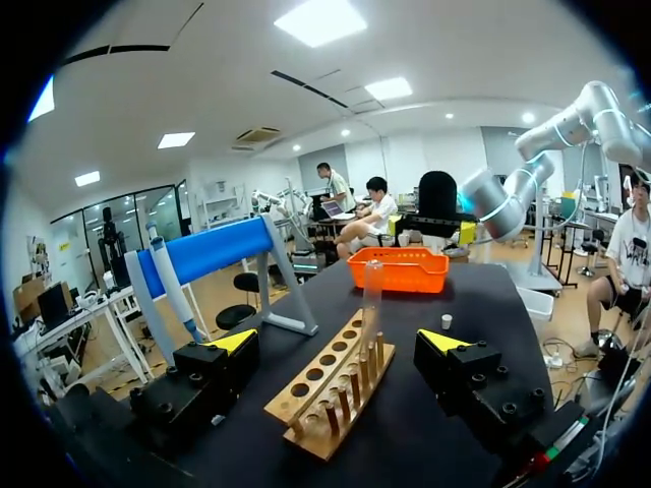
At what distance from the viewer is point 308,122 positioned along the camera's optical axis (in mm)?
3668

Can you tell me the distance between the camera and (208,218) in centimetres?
390.0

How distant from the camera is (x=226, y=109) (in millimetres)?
2287

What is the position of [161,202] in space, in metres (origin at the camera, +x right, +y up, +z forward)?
(-4.516, 1.341, 4.114)

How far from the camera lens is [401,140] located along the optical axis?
4640mm

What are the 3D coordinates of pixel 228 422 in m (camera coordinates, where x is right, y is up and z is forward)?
(-0.165, -0.259, 0.226)

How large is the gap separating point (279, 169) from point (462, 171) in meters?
4.973

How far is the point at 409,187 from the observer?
16.203ft

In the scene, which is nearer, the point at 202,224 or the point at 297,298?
the point at 297,298

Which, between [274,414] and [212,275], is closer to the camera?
[274,414]

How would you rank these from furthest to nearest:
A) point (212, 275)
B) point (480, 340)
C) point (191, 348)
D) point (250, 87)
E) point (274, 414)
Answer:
point (212, 275)
point (250, 87)
point (480, 340)
point (274, 414)
point (191, 348)

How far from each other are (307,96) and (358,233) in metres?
2.221

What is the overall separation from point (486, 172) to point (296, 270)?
2810 millimetres

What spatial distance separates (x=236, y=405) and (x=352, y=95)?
11.942 ft

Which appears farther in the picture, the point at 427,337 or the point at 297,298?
the point at 297,298

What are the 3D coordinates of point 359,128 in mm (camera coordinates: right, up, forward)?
(525, 2801, 4201)

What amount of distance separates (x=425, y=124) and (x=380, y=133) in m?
1.190

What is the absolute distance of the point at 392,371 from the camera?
318mm

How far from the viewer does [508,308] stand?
0.388m

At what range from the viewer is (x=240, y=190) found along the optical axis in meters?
4.750

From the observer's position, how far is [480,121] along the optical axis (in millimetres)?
3290

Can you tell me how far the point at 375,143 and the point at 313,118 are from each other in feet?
7.146

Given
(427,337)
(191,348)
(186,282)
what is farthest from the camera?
(186,282)
